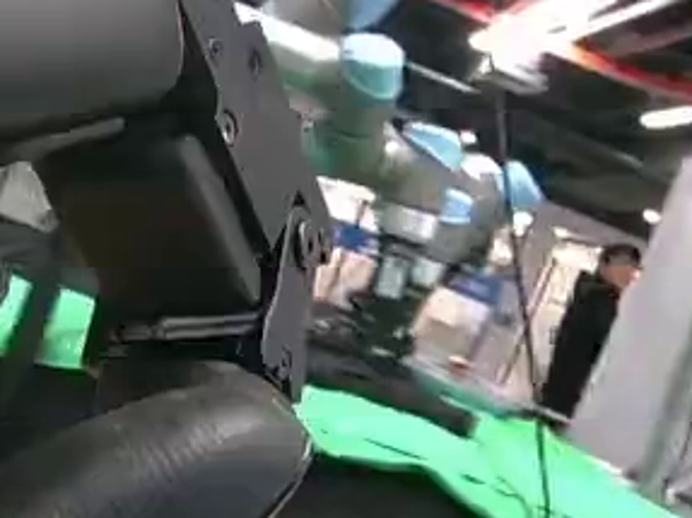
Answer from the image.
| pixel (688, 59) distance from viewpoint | 627 cm. |
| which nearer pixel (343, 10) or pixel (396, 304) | Pixel (396, 304). |
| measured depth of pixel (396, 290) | 122 cm. |
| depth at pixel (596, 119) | 665 cm. |
